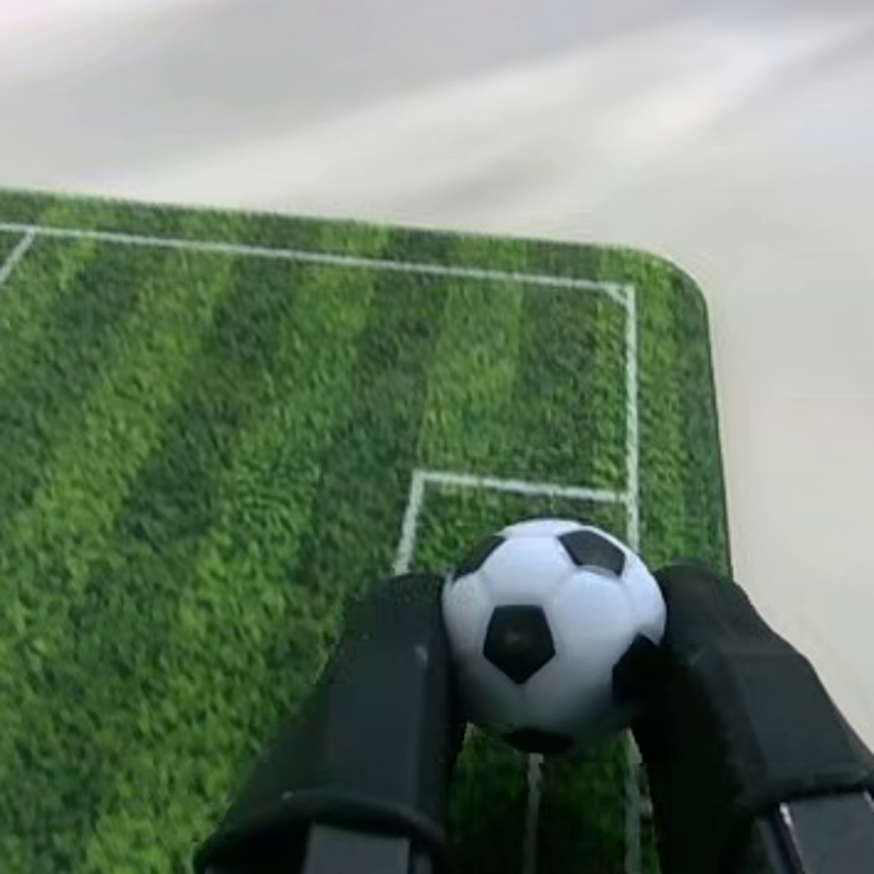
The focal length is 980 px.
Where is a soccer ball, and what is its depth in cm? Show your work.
Position in the image: (554, 608)
Opposite edges: (535, 522), (581, 744)
Apparent size = √((581 - 535)² + (744 - 522)²) = 227 px
True size ≈ 2.1 cm
Depth = focal length · true size / apparent size = 980 · 2.1 / 227 = 9.1 cm
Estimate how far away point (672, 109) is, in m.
0.209
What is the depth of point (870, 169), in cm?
19.3
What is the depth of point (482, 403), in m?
0.145
